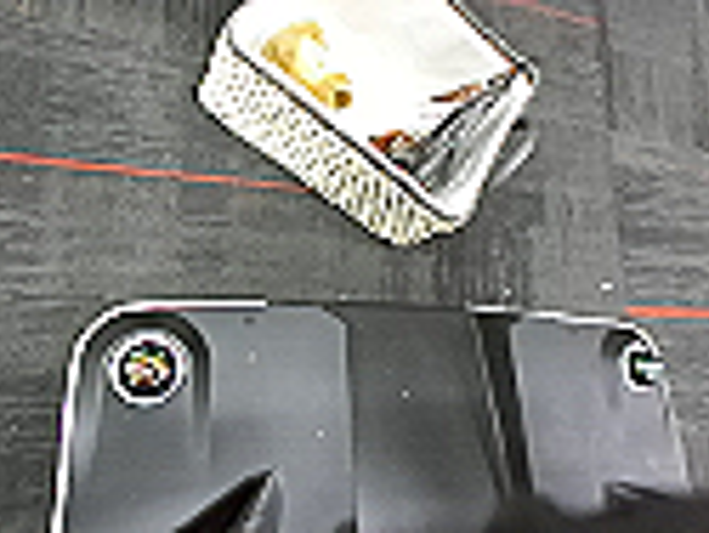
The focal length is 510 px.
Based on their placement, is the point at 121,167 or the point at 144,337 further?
the point at 121,167

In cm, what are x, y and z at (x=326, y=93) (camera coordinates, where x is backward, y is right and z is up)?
(-71.3, -4.0, 24.0)

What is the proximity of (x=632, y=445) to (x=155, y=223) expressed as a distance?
64.7cm

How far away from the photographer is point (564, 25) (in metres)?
1.097

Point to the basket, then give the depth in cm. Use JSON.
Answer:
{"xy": [365, 110], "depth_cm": 81.6}

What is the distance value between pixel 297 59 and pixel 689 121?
100.6 cm

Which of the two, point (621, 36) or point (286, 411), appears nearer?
point (286, 411)

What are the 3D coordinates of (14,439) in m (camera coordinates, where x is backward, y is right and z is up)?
(-0.569, -0.392, -0.199)

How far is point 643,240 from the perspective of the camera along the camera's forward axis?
1.076 m

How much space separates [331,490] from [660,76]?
4.061 feet

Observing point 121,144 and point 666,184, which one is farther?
point 666,184

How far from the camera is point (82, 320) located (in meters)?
0.622

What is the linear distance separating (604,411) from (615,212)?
0.609m

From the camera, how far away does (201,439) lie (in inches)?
15.73

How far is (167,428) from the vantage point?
1.286ft

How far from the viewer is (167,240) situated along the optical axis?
2.244 feet

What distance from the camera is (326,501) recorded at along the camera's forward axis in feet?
1.419

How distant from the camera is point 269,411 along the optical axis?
0.432 m
